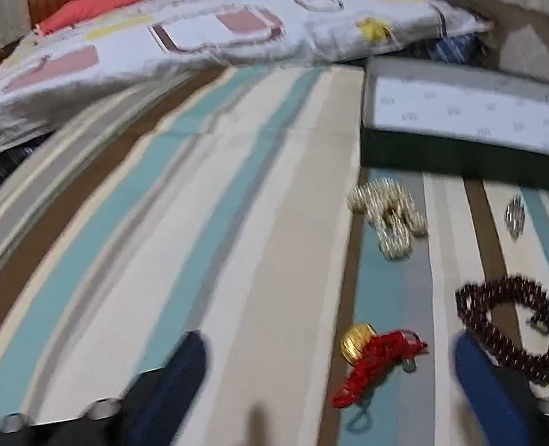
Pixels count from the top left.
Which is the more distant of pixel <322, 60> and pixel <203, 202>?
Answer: Pixel <322, 60>.
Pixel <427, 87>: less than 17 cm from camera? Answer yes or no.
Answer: No.
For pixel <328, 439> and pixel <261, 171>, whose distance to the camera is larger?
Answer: Pixel <261, 171>.
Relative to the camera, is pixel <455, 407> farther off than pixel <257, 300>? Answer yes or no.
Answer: No.
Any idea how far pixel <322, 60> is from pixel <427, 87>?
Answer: 34.4 cm.
